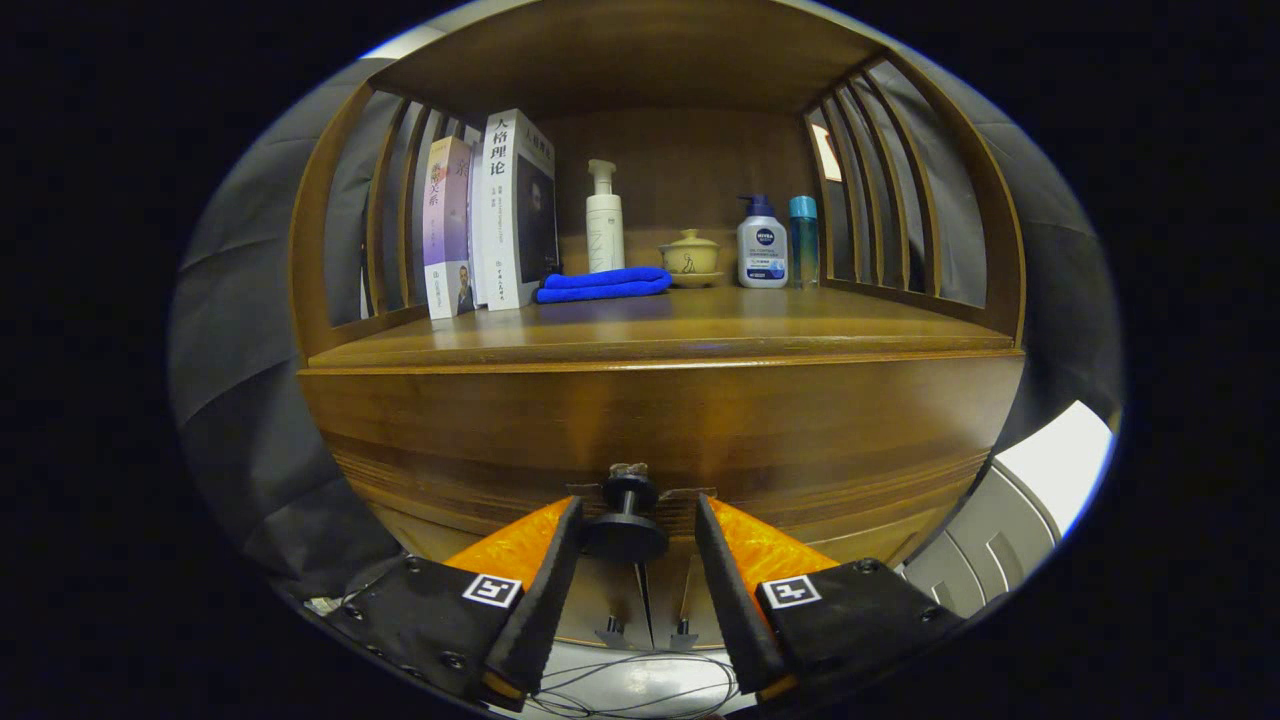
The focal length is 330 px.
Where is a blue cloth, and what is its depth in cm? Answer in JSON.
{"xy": [603, 284], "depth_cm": 30.8}
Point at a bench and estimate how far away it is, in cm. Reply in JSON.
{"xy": [660, 336], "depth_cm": 14.2}
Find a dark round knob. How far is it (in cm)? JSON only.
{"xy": [625, 520], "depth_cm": 11.9}
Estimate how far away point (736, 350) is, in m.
0.132
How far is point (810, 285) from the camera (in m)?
0.365
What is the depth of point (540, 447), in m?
0.148
